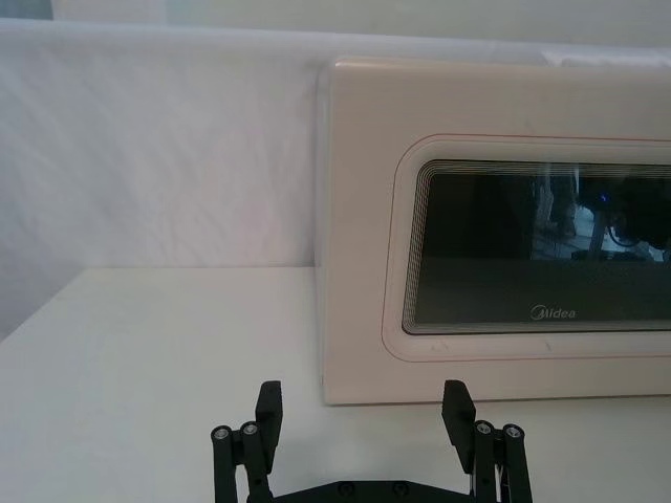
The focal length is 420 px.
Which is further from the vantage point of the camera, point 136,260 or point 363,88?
point 136,260

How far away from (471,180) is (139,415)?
0.298m

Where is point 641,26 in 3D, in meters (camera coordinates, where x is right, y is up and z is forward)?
(0.454, 0.339, 0.621)

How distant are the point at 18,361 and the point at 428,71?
1.369 feet

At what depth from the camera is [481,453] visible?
0.466 ft

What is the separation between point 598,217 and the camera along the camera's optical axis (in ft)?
0.902

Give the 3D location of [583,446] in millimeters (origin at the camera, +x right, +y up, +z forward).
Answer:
(175, -140, 296)

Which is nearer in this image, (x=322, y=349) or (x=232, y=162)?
(x=322, y=349)

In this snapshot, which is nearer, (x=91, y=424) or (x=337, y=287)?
(x=337, y=287)

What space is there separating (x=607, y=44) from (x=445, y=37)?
10.17 inches

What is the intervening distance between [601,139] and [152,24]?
562mm

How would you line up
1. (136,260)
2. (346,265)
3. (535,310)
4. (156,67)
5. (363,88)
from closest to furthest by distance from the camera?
1. (363,88)
2. (346,265)
3. (535,310)
4. (156,67)
5. (136,260)

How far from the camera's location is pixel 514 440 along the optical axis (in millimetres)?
145

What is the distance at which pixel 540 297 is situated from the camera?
0.298m

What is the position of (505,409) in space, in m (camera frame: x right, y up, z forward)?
(0.131, -0.125, 0.326)

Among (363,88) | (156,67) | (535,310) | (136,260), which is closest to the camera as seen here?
(363,88)

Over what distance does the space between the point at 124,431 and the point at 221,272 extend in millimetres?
271

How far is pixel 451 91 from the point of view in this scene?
0.229 meters

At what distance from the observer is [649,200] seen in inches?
10.68

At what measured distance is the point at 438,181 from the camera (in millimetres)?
253

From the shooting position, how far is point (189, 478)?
0.891 ft

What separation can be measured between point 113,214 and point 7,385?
0.810 ft

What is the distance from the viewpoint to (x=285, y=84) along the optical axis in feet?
1.600
